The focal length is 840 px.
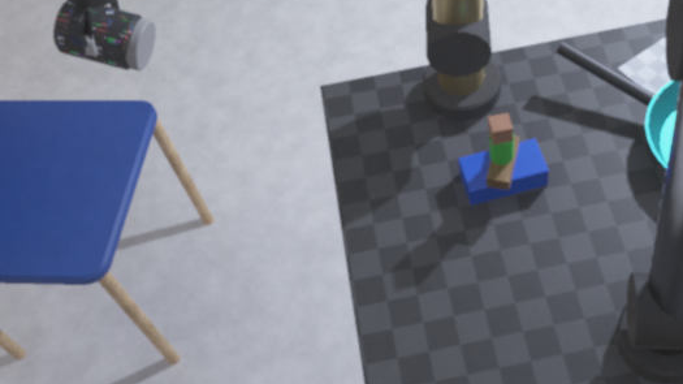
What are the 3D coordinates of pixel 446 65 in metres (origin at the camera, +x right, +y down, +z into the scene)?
(0.156, -0.187, 1.229)

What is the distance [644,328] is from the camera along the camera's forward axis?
96.0cm

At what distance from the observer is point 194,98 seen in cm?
248.8

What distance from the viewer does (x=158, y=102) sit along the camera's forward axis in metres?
2.501

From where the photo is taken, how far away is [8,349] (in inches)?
80.92

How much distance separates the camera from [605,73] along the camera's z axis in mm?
1253

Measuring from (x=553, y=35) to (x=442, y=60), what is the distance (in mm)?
1300

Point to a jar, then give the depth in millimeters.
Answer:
(111, 37), 1251 millimeters

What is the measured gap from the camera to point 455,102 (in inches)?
51.20

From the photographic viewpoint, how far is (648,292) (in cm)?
96.4

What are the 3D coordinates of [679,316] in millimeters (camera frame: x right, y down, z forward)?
(394, 147, 947)

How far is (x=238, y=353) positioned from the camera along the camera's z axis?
6.607 feet
